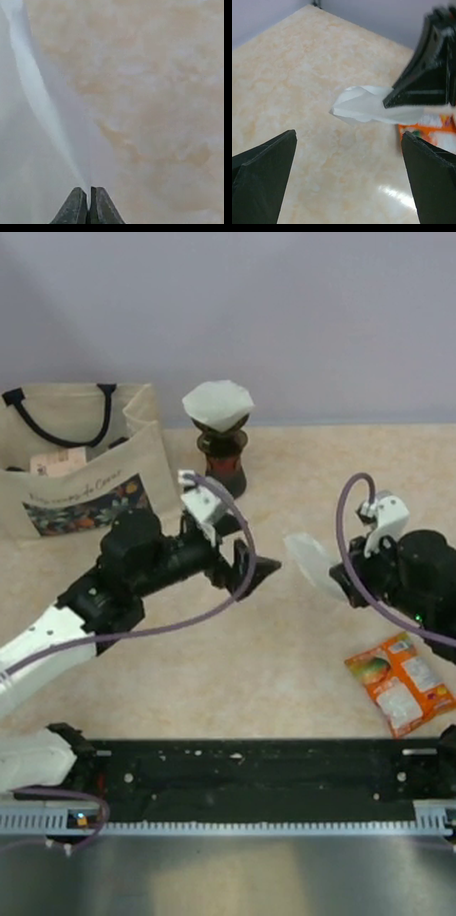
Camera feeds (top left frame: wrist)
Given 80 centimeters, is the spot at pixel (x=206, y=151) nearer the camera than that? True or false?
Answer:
True.
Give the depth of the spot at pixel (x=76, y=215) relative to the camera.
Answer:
Approximately 11.0 centimeters.
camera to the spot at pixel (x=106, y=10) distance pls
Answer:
39.8 centimeters.
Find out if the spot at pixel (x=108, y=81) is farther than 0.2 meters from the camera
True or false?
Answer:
True.
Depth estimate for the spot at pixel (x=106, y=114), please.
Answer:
About 36.4 centimeters from the camera.
